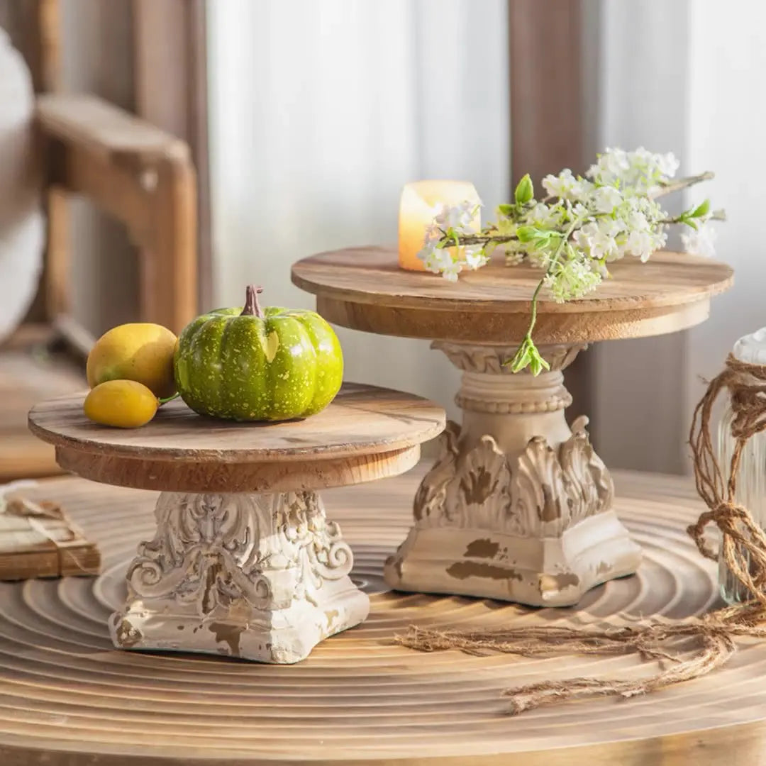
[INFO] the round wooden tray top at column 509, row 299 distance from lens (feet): 4.9
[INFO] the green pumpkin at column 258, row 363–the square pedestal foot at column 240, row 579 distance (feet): 0.5
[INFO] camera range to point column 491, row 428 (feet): 5.3
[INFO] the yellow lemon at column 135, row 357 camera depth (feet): 4.8
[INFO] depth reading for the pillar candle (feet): 5.4
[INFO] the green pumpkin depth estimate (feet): 4.6
